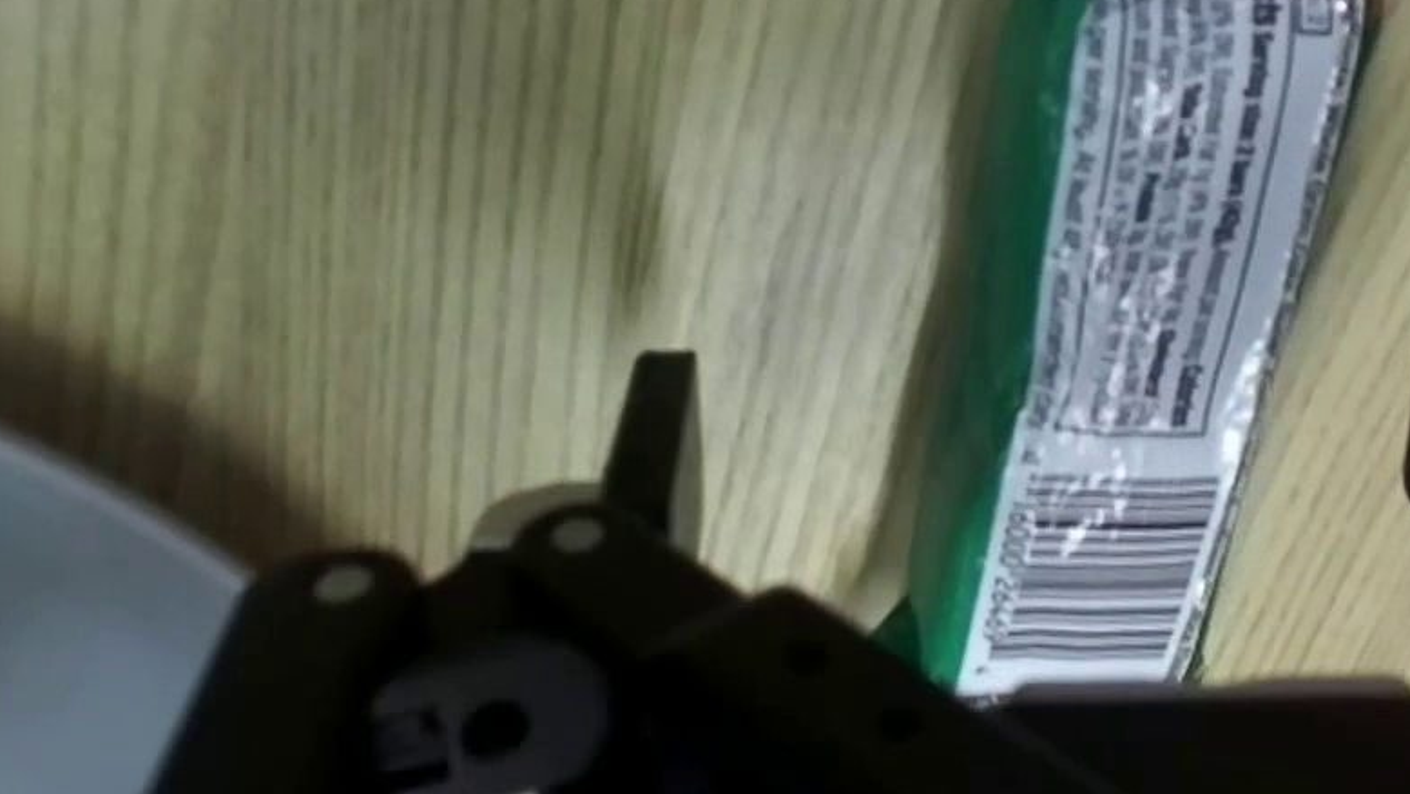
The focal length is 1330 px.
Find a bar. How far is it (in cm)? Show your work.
Position in the image: (1177, 191)
Opposite edges: (971, 205), (1305, 265)
Size in pixels = √((1305 − 971)² + (265 − 205)²) = 339 px
True size ≈ 4.1 cm
Distance = focal length × true size / size in pixels = 1330 × 4.1 / 339 = 16.1 cm
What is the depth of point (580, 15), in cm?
16.9
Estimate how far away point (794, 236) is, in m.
0.185
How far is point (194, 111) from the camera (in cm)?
17.0
